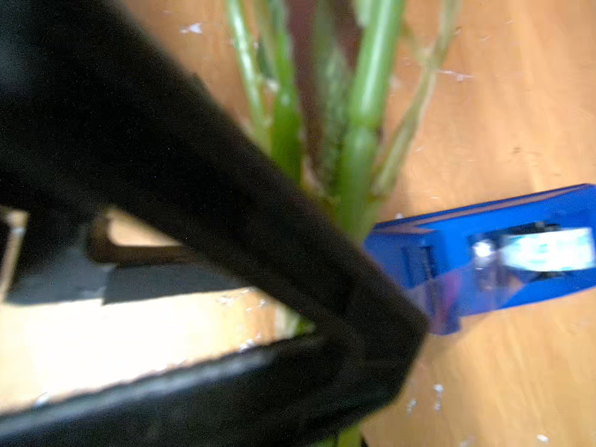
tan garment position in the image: not found
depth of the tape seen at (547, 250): 13 cm
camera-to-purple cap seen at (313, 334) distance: not in this picture
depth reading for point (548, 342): 21 cm
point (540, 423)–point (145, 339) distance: 30 cm
